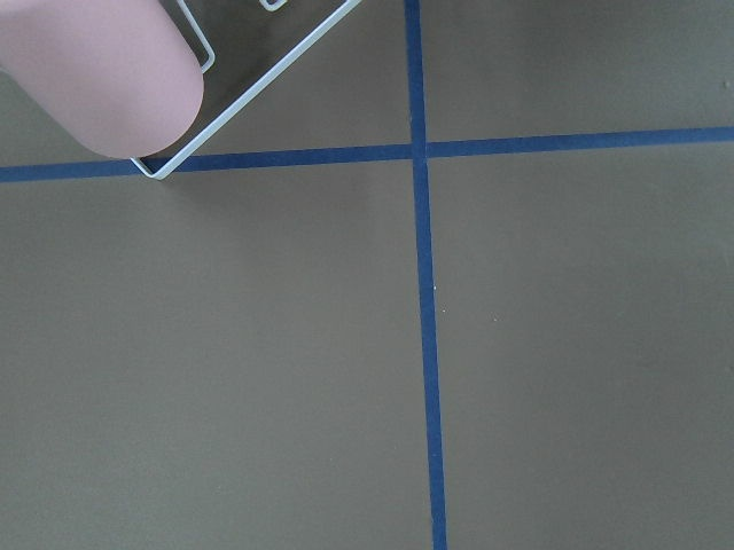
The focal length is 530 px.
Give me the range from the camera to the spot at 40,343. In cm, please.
The spot at 40,343 sits about 35 cm away.
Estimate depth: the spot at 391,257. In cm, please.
35 cm from the camera.
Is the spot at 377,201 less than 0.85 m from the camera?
yes
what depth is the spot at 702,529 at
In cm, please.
37 cm or so.
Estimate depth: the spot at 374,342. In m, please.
Somewhere near 0.36 m.
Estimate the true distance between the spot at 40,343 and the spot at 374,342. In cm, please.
About 22 cm apart.
